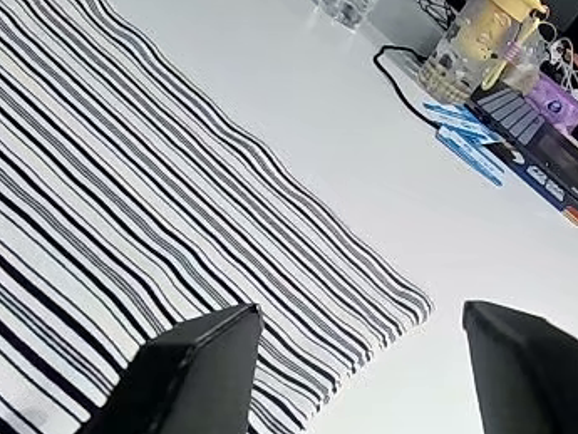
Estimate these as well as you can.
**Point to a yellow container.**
(493, 22)

